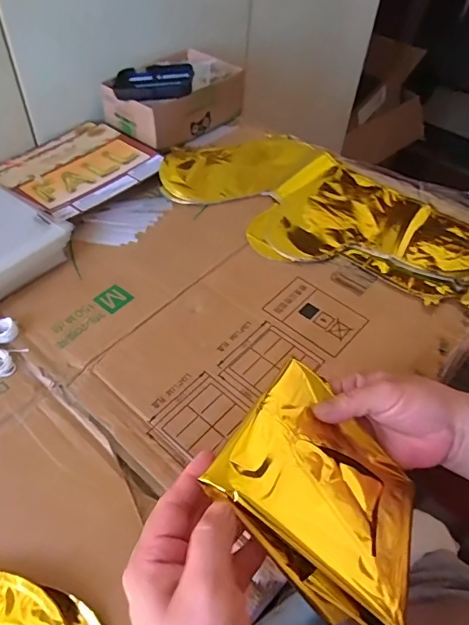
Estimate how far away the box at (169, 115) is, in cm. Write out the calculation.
Edge pixels: (107, 124), (243, 69)
True span: about 21.8 cm
Span in the image = sqrt((243 - 107)^2 + (124 - 69)^2) = 147 px
Focal length: about 460 px
Distance from the camera = focal length * true span / span in the image = 460 * 21.8 / 147 = 68.2 cm
